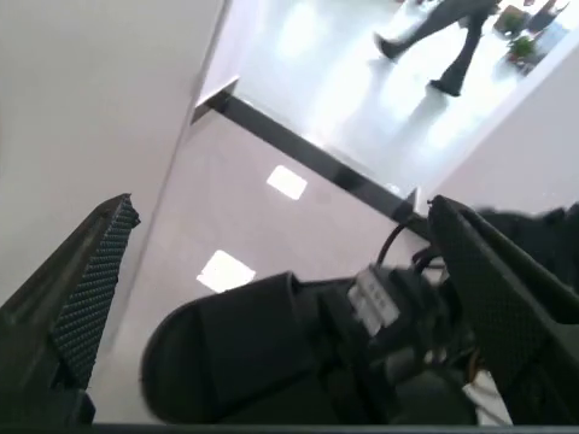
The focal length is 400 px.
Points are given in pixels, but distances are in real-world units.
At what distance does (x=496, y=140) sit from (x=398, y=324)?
3.835 feet

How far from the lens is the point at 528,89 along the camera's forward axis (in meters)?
1.14

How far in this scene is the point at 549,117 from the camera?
3.750 ft

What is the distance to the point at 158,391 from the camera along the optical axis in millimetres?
285

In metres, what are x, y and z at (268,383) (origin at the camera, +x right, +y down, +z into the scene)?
(-0.016, 0.123, 0.285)

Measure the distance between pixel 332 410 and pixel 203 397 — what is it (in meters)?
0.09

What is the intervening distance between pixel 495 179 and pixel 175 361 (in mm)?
1227

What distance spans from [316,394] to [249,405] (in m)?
0.05

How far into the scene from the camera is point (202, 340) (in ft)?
0.99

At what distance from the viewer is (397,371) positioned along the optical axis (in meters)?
0.28

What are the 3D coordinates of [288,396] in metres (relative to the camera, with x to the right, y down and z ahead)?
(-0.001, 0.131, 0.284)

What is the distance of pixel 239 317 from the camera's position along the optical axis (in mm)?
307

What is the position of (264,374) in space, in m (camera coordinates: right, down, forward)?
(-0.019, 0.117, 0.288)

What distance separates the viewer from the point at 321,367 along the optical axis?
299 millimetres

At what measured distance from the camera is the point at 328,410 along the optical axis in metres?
0.28

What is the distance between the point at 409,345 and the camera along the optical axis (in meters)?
0.24
